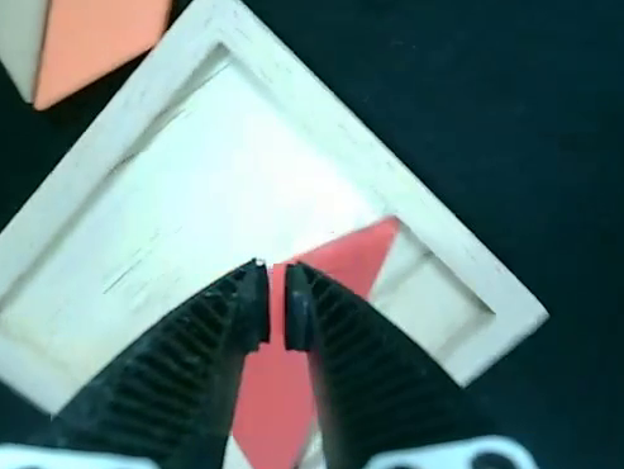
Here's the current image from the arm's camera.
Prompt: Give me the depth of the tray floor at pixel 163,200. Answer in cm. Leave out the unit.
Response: 15.4

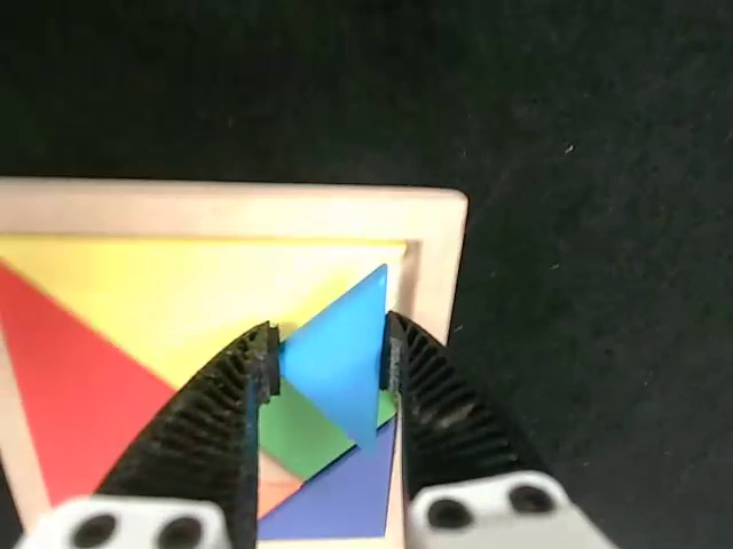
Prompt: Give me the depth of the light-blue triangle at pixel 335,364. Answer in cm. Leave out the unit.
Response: 12.8

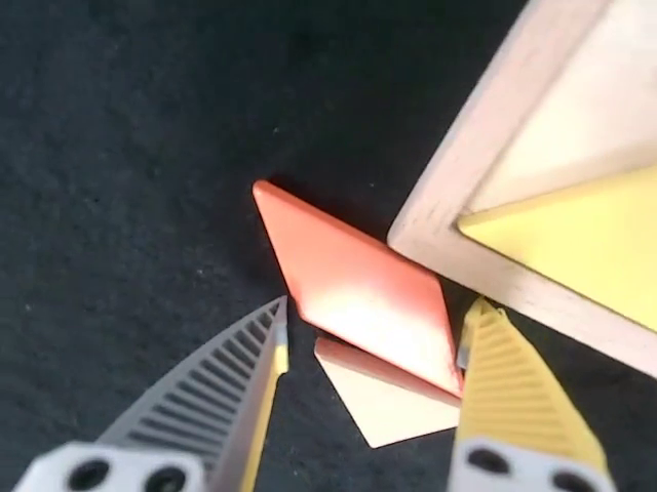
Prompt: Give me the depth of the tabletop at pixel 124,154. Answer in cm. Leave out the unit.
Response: 11.3

